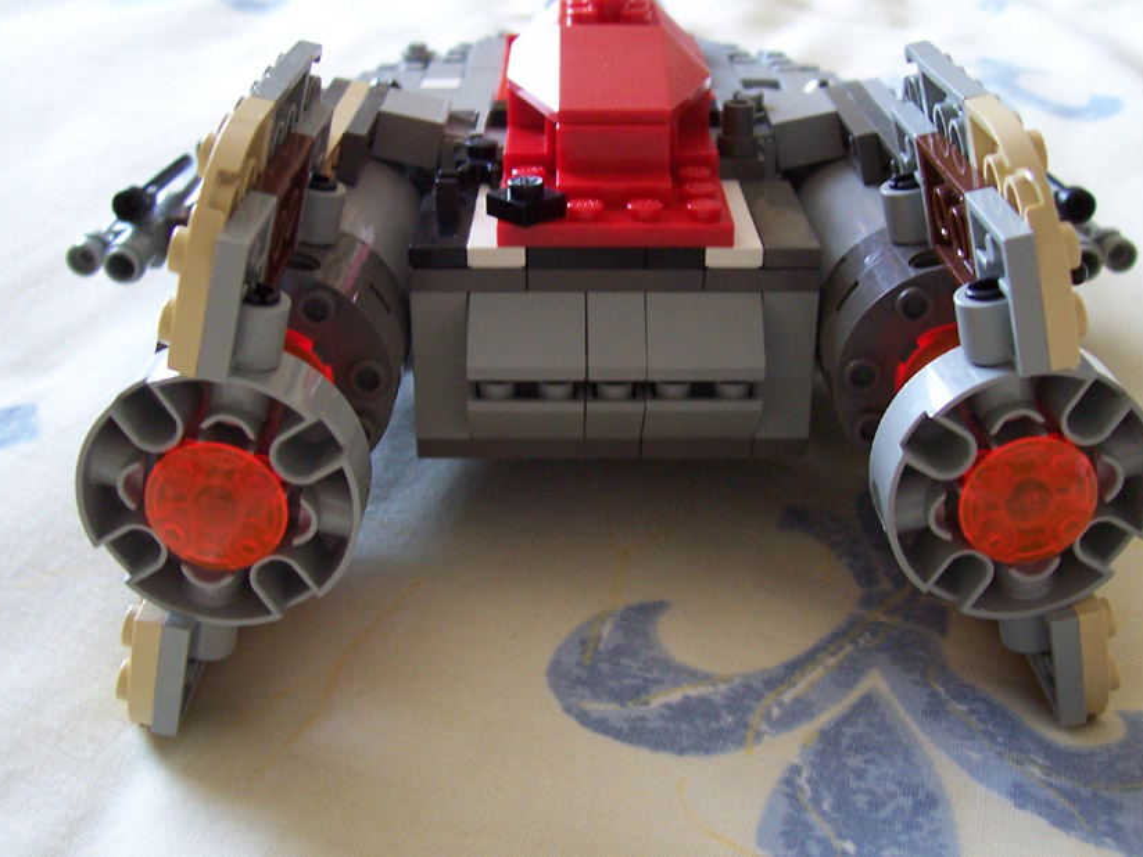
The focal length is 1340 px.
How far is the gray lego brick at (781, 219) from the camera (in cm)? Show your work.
Edge pixels: (770, 179), (795, 269)
Actual size: about 1.4 cm
Size in the image = sqrt((795 - 770)^2 + (269 - 179)^2) = 93 px
Distance from the camera = focal length * actual size / size in the image = 1340 * 1.4 / 93 = 20.2 cm
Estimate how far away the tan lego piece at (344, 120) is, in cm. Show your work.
Edge pixels: (355, 80), (330, 176)
Actual size: about 1.6 cm
Size in the image = sqrt((355 - 330)^2 + (176 - 80)^2) = 99 px
Distance from the camera = focal length * actual size / size in the image = 1340 * 1.6 / 99 = 21.7 cm
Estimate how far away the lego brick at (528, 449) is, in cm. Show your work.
Edge pixels: (417, 449), (639, 449)
Actual size: about 3.3 cm
Size in the image = 639 - 417 = 222 px
Distance from the camera = focal length * actual size / size in the image = 1340 * 3.3 / 222 = 19.9 cm
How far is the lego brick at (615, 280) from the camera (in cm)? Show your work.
Edge pixels: (527, 280), (702, 280)
Actual size: about 2.5 cm
Size in the image = 702 - 527 = 175 px
Distance from the camera = focal length * actual size / size in the image = 1340 * 2.5 / 175 = 19.1 cm
